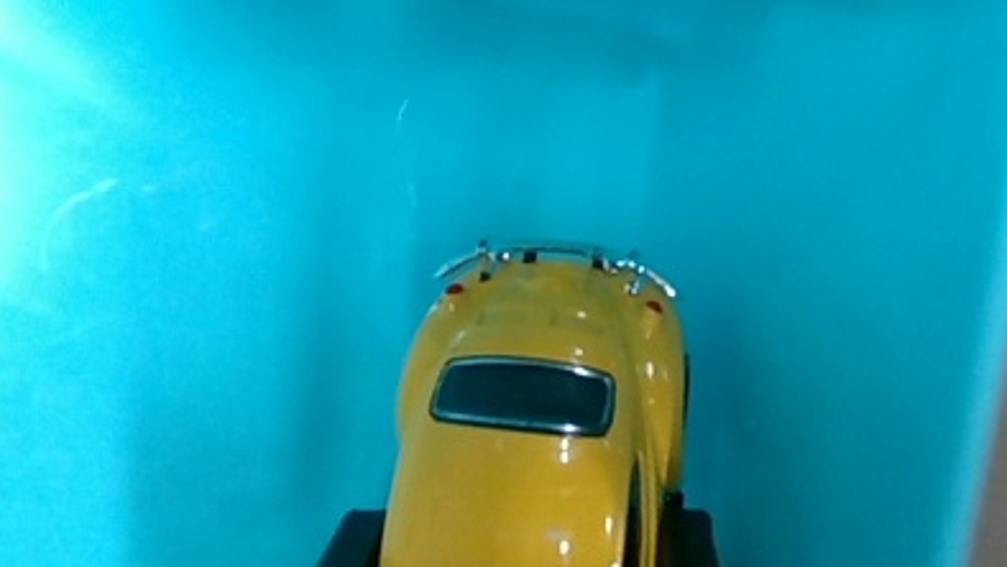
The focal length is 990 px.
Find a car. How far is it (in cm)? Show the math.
Pixel: (540, 404)
Edge pixels: (386, 512), (658, 540)
Apparent size = √((658 - 386)² + (540 - 512)²) = 273 px
True size ≈ 4.0 cm
Depth = focal length · true size / apparent size = 990 · 4.0 / 273 = 14.5 cm
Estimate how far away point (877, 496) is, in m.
0.149
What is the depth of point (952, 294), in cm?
13.6
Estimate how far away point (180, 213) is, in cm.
17.8
